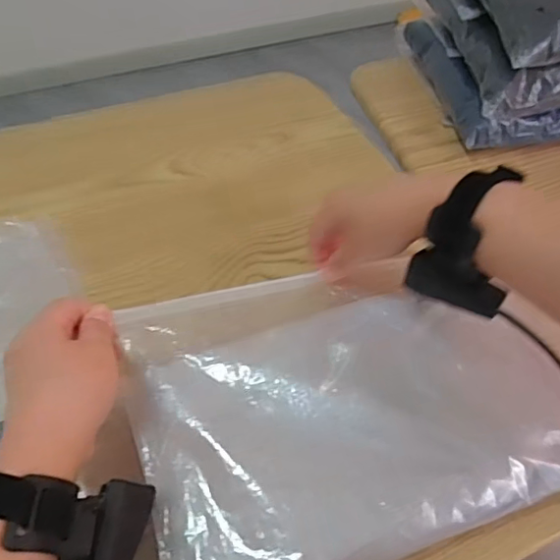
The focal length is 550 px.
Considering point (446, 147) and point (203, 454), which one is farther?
point (446, 147)

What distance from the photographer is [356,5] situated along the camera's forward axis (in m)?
2.081

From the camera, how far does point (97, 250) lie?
0.529m

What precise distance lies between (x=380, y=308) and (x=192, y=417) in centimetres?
16.0

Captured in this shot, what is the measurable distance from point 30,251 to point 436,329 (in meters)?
0.358

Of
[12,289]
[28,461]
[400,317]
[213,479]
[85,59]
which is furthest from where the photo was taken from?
[85,59]

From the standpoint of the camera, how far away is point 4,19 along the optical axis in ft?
6.425

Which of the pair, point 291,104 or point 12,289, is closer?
point 12,289

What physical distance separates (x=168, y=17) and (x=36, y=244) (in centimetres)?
179.1

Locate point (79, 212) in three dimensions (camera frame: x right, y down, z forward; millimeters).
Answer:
(-184, -62, 554)

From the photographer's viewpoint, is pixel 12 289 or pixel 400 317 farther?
pixel 12 289

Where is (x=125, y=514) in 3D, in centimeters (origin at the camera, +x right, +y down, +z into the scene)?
(-8.7, 13.6, 33.1)

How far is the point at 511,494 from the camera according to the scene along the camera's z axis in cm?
34.5

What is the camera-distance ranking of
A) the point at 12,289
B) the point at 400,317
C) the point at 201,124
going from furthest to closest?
1. the point at 201,124
2. the point at 12,289
3. the point at 400,317

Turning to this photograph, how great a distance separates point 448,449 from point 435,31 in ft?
1.661

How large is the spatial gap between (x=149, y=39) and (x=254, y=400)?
201.5 centimetres

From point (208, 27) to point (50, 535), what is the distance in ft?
6.910

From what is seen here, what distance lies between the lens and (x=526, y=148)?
1.969 feet

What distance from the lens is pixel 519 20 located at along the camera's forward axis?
1.608 ft

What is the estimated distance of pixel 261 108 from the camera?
645mm

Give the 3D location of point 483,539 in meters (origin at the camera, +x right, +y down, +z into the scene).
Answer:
(0.144, 0.183, 0.367)

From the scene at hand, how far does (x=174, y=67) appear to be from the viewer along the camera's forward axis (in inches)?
85.51

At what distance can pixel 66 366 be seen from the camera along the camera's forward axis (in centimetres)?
32.8
